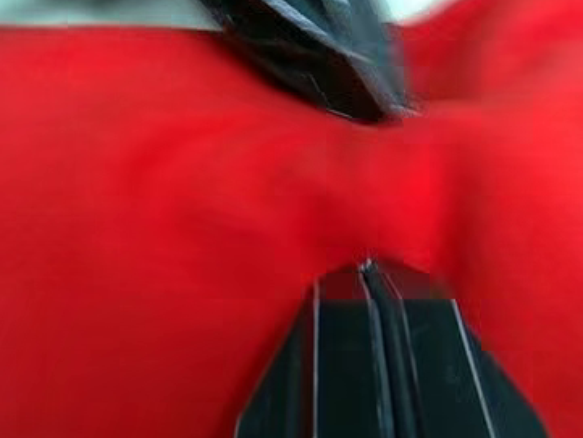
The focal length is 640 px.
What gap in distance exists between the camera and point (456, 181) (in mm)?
101

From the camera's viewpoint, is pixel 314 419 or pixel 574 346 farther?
pixel 574 346

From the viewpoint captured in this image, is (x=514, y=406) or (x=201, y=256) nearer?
(x=514, y=406)

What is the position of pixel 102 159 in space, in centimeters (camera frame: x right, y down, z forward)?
(-3.2, -1.0, 10.9)

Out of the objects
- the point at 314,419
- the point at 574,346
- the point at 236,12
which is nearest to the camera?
the point at 314,419

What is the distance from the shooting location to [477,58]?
140mm

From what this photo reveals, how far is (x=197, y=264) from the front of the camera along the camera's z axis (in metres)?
0.095

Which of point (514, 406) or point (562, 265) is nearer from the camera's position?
point (514, 406)

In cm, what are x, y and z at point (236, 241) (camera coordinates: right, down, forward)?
(-0.8, 0.4, 9.7)

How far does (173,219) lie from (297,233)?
19 mm

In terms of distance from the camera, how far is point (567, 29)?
150 millimetres

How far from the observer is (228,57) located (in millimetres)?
143

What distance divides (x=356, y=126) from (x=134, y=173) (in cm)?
4.2

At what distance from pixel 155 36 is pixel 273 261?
0.073 metres

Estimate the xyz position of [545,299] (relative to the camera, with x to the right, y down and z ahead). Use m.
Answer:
(0.036, 0.011, 0.087)

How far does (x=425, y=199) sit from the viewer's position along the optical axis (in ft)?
0.324

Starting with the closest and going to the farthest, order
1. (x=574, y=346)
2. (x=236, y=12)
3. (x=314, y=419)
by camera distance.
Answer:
(x=314, y=419)
(x=574, y=346)
(x=236, y=12)

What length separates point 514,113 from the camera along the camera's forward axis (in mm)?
115

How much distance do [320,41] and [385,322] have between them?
77mm

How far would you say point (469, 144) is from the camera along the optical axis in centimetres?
10.6

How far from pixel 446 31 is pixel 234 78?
0.178 ft

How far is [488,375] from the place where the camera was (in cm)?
6.4

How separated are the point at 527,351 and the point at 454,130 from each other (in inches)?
1.73
